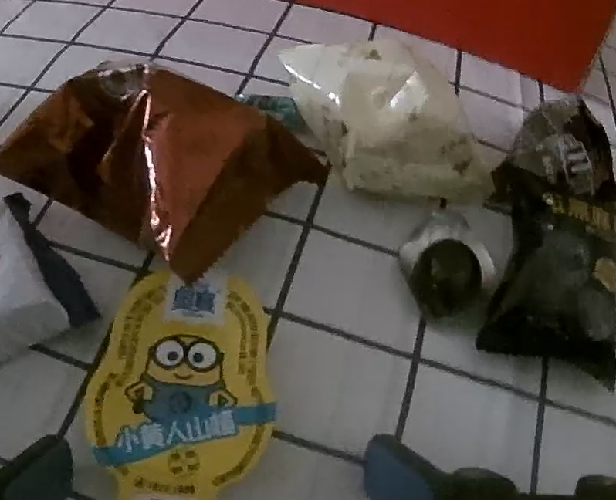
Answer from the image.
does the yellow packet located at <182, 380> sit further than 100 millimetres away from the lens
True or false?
True
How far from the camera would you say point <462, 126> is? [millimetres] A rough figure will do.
About 203 millimetres
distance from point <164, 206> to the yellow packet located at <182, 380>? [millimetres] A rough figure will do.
About 49 millimetres
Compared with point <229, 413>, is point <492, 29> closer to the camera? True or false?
False
